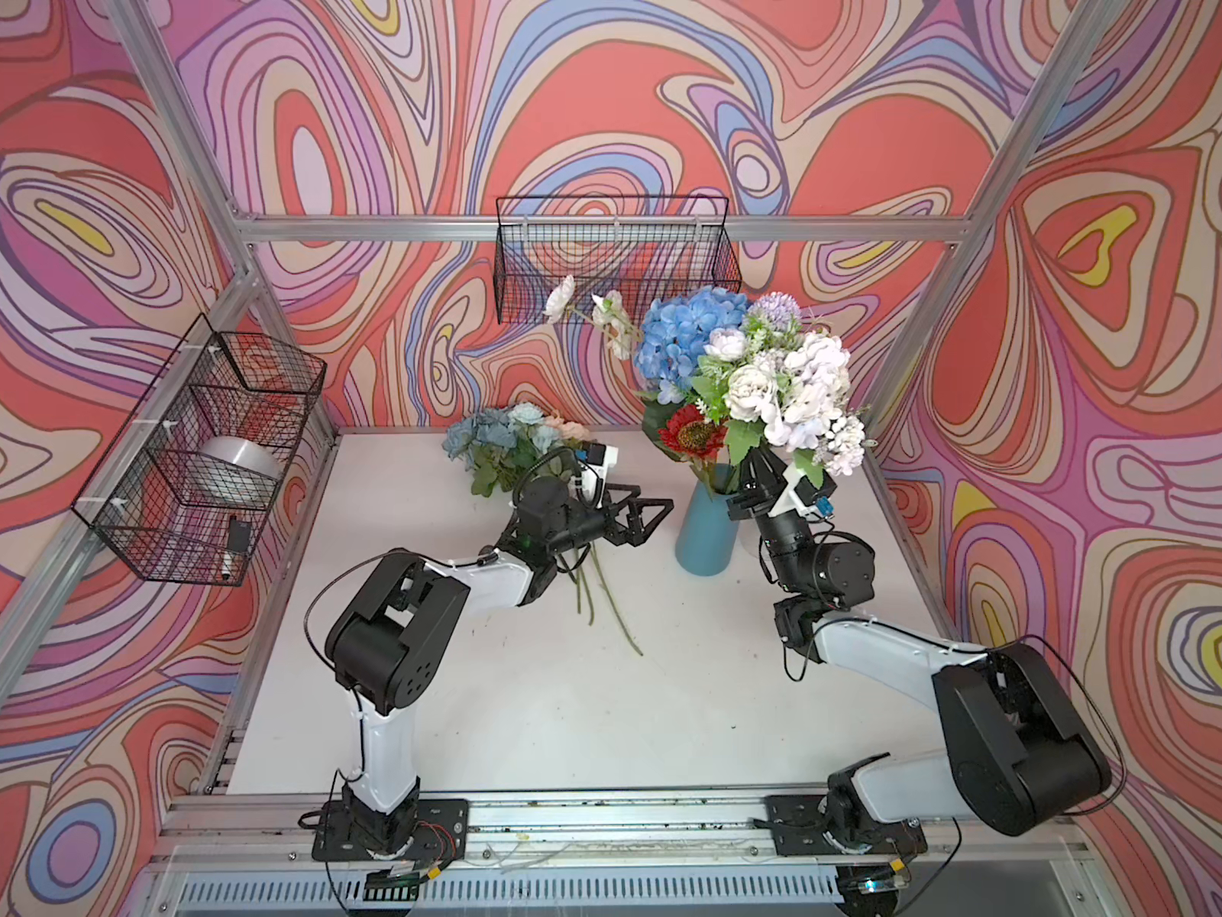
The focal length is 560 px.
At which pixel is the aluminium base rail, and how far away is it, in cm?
(598, 843), 73.8 cm
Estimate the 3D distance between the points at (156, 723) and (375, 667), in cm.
48.7
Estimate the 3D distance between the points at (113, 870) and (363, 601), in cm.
50.7
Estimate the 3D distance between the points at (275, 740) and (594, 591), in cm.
53.4
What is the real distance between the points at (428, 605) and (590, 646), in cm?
46.2
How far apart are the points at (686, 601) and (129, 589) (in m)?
0.807
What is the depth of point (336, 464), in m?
1.174
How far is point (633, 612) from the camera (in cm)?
95.1
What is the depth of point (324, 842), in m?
0.729
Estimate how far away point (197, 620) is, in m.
0.838
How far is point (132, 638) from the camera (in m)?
0.712
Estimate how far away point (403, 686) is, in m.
0.503
